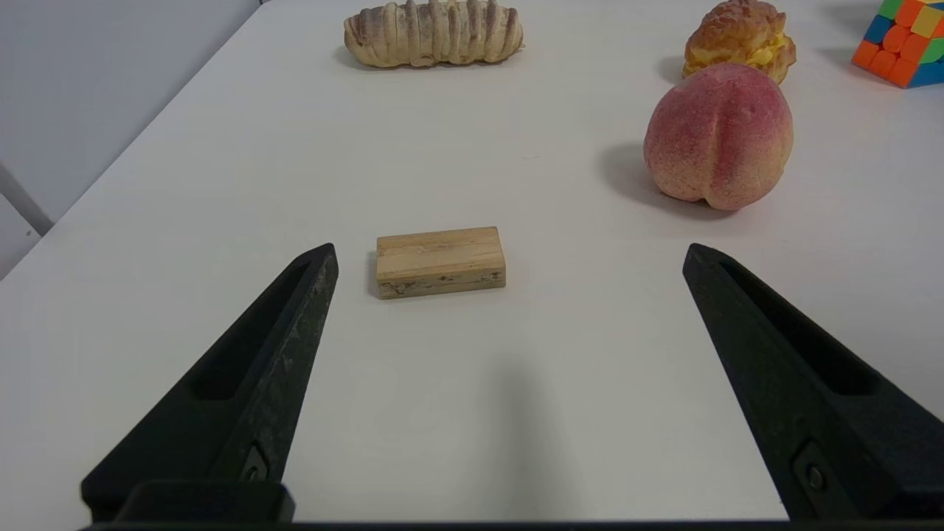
**From the camera's view, is the claim 'the crusty cream puff at <740, 37> is not left of the small flat wooden block at <439, 262>' mistaken?**
no

**If the long ridged bread roll at <433, 33> slid steadily rightward across the picture while the crusty cream puff at <740, 37> stayed put, would their side-to-side gap shrink at first?**
yes

**Trimming the image from the bottom edge upward, which of the small flat wooden block at <439, 262> or the crusty cream puff at <740, 37> stays visible longer?**
the crusty cream puff

**Rotating the picture 90 degrees counterclockwise, which would sit farther left, the crusty cream puff at <740, 37> or the small flat wooden block at <439, 262>?**
the crusty cream puff

